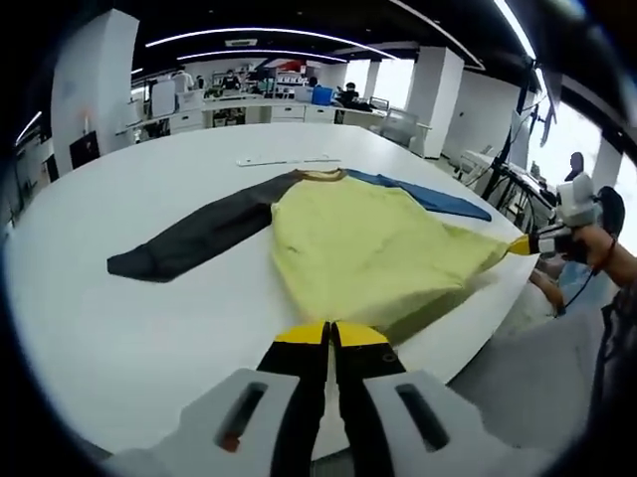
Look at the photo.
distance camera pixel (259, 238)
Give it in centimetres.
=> Roughly 29.3 centimetres.
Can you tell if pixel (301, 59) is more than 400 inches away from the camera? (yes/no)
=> No.
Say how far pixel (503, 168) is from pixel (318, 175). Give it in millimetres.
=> Roughly 826 millimetres.
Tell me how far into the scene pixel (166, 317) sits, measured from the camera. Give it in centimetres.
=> Roughly 16.8 centimetres.
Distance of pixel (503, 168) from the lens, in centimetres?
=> Roughly 65.2 centimetres.
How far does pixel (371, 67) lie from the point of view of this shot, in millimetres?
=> Roughly 5079 millimetres.
